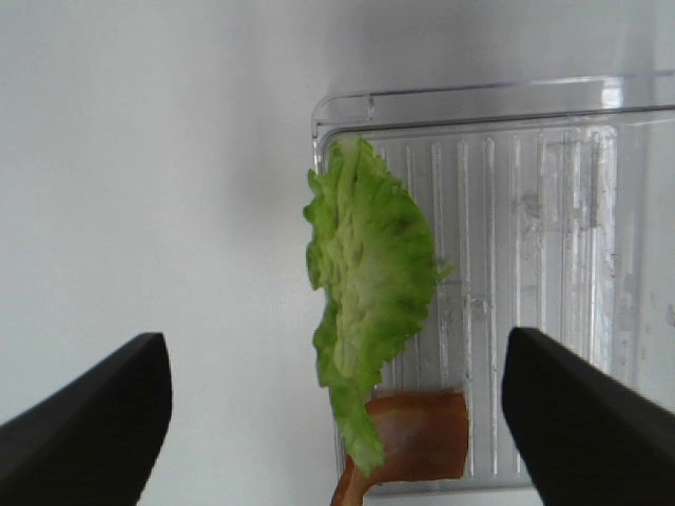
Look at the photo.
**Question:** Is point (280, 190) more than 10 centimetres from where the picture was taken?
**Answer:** Yes

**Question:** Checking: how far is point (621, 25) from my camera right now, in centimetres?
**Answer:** Approx. 21.6 centimetres

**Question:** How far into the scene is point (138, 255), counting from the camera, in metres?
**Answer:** Approx. 0.233 metres

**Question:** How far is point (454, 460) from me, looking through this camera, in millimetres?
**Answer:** Approx. 245 millimetres

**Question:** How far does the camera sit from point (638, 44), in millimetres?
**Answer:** Approx. 218 millimetres

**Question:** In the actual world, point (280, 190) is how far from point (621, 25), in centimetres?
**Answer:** Approx. 15.7 centimetres

